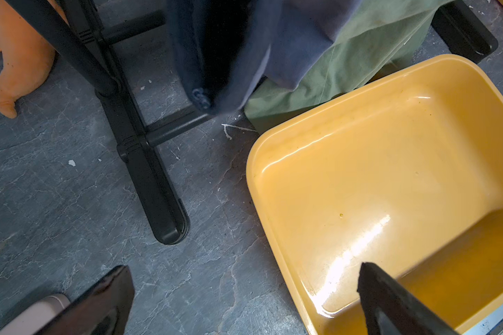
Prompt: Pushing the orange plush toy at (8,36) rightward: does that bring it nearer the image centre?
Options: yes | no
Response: yes

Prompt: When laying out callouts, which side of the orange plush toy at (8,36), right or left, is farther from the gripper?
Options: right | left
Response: left

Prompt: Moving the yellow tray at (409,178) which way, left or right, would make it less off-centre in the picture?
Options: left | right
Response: left

